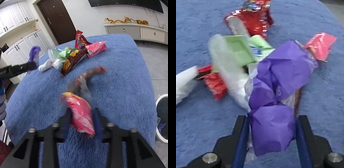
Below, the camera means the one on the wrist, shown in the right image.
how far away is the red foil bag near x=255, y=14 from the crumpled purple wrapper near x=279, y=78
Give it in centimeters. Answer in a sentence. The distance from the crumpled purple wrapper near x=279, y=78 to the red foil bag near x=255, y=14 is 18.5 cm.
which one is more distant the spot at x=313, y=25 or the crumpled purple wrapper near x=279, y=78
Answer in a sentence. Of the spot at x=313, y=25 and the crumpled purple wrapper near x=279, y=78, the one sitting further away is the spot at x=313, y=25.
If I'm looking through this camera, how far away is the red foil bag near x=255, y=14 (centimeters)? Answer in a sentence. Seen from the camera, the red foil bag near x=255, y=14 lies at a depth of 26.9 cm.
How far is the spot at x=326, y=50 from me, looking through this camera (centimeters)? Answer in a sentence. From where the picture was taken, the spot at x=326, y=50 is about 27.2 cm away.
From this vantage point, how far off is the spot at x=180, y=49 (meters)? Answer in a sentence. The spot at x=180, y=49 appears at a camera distance of 0.251 m.
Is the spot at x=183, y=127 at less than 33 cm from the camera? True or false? true
